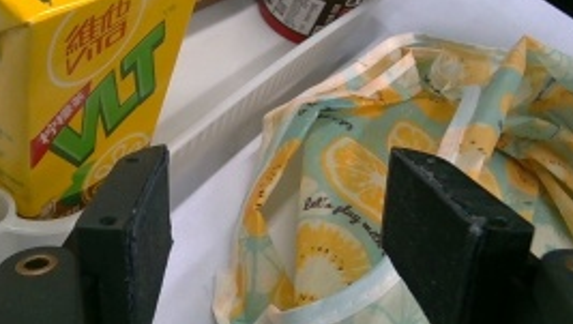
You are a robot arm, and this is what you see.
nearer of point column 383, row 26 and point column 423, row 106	point column 423, row 106
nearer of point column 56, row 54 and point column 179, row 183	point column 56, row 54
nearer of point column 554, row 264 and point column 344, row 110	point column 554, row 264
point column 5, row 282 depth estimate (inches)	2.4
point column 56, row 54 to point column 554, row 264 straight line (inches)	4.3
